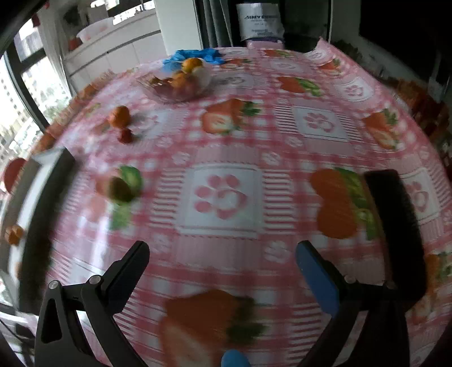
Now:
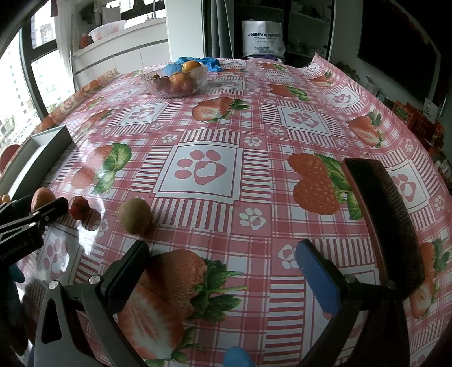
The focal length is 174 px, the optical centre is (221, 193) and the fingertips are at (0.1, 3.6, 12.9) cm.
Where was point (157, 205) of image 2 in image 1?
[182, 243]
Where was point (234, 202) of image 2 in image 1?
[258, 236]
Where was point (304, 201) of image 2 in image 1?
[326, 227]
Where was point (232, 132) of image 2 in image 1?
[248, 147]
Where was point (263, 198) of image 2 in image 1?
[287, 229]
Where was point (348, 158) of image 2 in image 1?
[367, 172]
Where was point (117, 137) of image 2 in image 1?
[124, 157]
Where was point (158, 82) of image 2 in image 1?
[158, 88]
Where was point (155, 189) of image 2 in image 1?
[177, 224]
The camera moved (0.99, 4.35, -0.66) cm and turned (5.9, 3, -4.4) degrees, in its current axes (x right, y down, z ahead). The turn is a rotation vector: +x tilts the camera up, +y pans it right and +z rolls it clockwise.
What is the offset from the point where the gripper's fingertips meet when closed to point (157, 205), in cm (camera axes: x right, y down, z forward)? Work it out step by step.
In image 1: (182, 243)
Lens distortion: small
Corrected for the turn = (182, 243) rotated by (-5.9, -3, 4.4) degrees = (166, 260)
Disparity in y = 260 - 205 = 55 px
Pixels from centre = 260 - 193 = 67 px
Depth = (focal length · move down - pixels from centre · move ahead) / disparity = (174 · 4.35 - 67 · (-0.66)) / 55 = (756.9 - (-44.22)) / 55 = 801.12 / 55 = 14.6 cm
Right of the camera ≈ -5.7 cm
Down from the camera ≈ 1.0 cm
Offset = (right, down, depth) - fingertips = (-5.7, 1.0, 14.6) - (0.1, 3.6, 12.9) = (-5.8, -2.6, 1.7) cm
Between the fingers? no
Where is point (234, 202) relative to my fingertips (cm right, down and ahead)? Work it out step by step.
In image 1: (258, 236)
Lens distortion: small
Corrected for the turn = (258, 236) rotated by (-5.9, -3, 4.4) degrees = (245, 258)
Disparity in y = 258 - 202 = 56 px
Pixels from centre = 258 - 193 = 65 px
Depth = (focal length · move down - pixels from centre · move ahead) / disparity = (174 · 4.35 - 65 · (-0.66)) / 56 = (756.9 - (-42.9)) / 56 = 799.8 / 56 = 14.3 cm
Right of the camera = (x - centre x) · depth / focal length = (234 - 221) · 14.3 / 174 = 1.1 cm
Down from the camera = (y - centre y) · depth / focal length = (202 - 193) · 14.3 / 174 = 0.7 cm
Offset = (right, down, depth) - fingertips = (1.1, 0.7, 14.3) - (0.1, 3.6, 12.9) = (1.0, -2.9, 1.4) cm
Between the fingers? no
